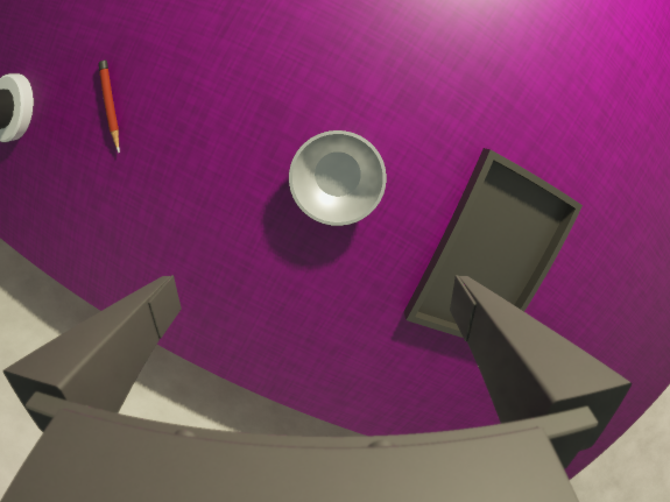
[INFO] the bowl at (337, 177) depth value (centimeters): 32
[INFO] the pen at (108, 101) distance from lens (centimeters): 29
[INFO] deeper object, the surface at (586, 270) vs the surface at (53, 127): surface at (586, 270)
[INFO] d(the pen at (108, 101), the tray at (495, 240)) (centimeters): 44
